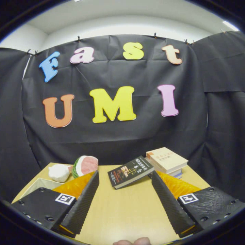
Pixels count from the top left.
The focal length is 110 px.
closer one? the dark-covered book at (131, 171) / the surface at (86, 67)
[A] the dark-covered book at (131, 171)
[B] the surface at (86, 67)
A

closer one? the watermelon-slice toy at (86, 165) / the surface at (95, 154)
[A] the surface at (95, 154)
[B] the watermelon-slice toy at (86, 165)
B

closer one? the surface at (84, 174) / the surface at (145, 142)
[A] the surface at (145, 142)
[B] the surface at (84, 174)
B

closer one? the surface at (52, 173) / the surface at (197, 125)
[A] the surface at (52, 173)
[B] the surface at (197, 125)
A

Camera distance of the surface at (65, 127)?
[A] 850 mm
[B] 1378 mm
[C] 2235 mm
A

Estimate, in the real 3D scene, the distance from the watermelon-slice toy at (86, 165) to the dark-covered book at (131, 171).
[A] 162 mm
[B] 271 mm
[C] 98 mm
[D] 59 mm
B

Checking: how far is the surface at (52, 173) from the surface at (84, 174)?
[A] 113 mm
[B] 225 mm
B

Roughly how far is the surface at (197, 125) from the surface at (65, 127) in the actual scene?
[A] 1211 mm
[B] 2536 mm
A

